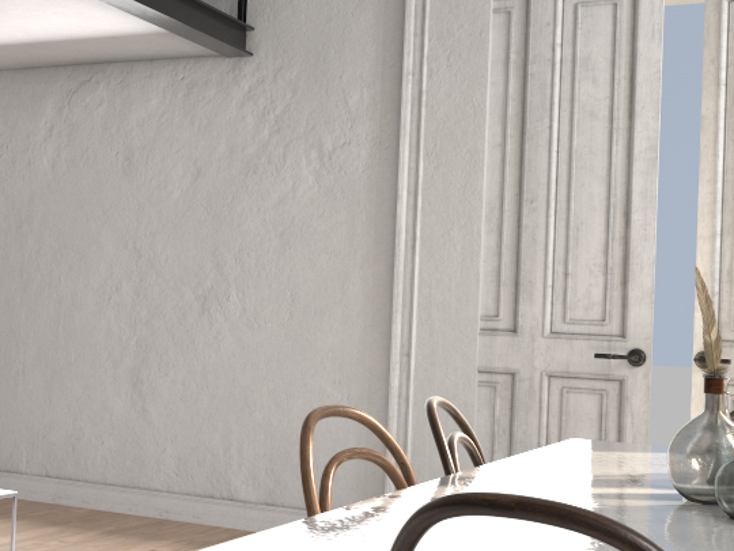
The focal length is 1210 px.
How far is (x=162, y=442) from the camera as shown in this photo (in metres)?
6.36

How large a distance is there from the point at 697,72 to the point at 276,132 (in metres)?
40.7

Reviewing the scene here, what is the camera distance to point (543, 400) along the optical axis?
5.63m

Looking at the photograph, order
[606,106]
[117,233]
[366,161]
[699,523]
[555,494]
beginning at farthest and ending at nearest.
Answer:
[117,233]
[366,161]
[606,106]
[555,494]
[699,523]

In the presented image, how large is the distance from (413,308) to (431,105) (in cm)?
98

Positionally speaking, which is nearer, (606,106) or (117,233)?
(606,106)

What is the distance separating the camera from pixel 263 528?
6.08 metres

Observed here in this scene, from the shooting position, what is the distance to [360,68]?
19.8 feet

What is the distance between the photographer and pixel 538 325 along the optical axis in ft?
18.6

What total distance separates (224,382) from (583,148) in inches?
84.7

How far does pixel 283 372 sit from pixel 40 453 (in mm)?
1597

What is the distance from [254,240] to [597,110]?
71.7 inches

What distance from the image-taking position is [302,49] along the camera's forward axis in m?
6.17

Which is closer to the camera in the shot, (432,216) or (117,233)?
(432,216)

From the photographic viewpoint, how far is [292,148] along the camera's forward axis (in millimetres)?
6161

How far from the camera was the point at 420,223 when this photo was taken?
588cm

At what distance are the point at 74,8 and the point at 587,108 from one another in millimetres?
2404

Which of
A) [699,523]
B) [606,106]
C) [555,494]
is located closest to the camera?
[699,523]

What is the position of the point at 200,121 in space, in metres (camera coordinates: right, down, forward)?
(-0.89, -0.82, 6.37)

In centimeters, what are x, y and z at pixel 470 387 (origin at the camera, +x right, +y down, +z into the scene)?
(48, 52, 574)

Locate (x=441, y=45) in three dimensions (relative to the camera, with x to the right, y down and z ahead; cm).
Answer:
(35, -111, 589)

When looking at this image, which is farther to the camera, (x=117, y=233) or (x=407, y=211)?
(x=117, y=233)

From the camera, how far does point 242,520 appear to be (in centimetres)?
613
